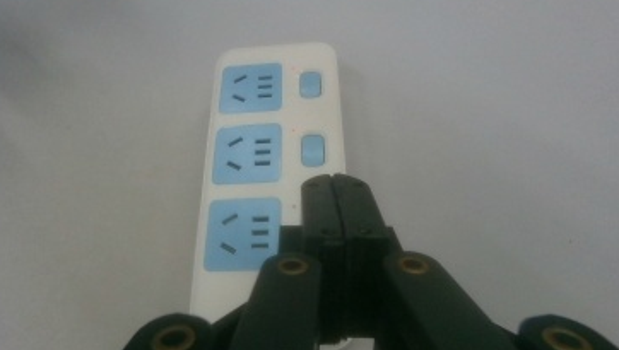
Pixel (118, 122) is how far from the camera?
roughly 237 millimetres
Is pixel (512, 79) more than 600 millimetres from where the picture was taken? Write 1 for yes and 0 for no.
0
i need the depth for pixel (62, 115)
roughly 242 millimetres
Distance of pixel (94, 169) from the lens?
roughly 222 millimetres
